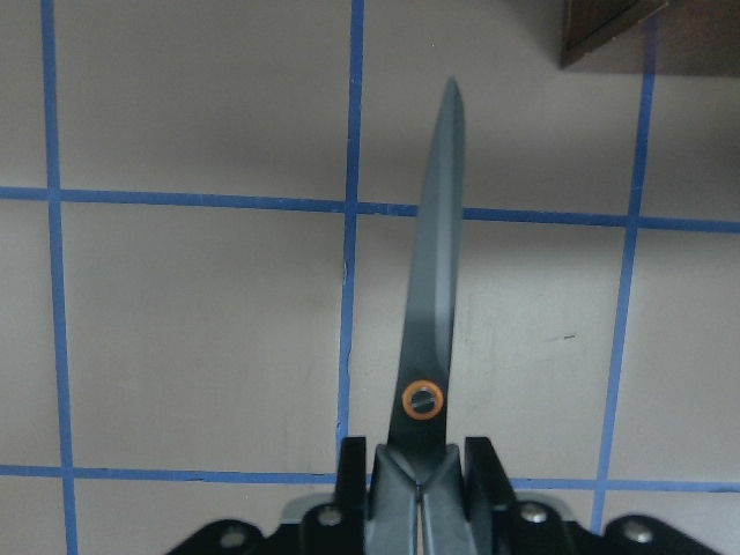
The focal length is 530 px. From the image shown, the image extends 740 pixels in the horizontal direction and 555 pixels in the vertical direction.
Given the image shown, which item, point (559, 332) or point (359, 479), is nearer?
point (359, 479)

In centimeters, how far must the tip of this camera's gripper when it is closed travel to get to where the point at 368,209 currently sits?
30.6

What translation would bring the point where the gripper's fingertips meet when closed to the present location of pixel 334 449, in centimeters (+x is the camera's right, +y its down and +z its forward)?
(-4.8, 9.5, 31.6)

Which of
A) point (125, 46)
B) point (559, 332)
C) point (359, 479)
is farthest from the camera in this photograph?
point (559, 332)

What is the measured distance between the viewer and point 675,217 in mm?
454

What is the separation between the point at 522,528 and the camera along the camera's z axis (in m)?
0.108

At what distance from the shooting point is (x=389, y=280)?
454 mm

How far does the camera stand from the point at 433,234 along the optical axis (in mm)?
150

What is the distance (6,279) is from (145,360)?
0.130m

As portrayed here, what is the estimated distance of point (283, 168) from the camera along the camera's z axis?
17.17 inches

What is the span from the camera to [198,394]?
0.464 meters

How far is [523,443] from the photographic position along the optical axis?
0.482m

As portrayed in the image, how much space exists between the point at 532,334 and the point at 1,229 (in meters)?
0.453

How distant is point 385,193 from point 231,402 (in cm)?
22.4

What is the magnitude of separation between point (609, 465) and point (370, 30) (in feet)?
1.418

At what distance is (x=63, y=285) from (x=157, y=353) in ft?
0.313

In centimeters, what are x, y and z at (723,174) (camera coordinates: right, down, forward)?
(29.4, -8.7, 45.0)

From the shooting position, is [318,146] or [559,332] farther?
[559,332]

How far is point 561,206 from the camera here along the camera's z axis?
449 mm

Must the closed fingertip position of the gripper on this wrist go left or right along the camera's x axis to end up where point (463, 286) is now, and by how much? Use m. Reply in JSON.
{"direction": "right", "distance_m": 0.063}

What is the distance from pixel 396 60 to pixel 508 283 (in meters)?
0.206

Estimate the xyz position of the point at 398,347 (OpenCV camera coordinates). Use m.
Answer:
(0.020, 0.061, 0.463)

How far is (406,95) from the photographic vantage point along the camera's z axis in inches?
16.95

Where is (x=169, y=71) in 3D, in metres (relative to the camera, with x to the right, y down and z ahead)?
(-0.162, -0.162, 0.421)

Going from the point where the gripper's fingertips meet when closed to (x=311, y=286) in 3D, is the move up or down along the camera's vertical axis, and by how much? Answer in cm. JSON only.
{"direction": "up", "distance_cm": 5.0}

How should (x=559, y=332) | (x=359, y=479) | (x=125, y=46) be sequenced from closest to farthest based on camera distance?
(x=359, y=479), (x=125, y=46), (x=559, y=332)

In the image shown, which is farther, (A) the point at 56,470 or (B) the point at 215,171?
(A) the point at 56,470
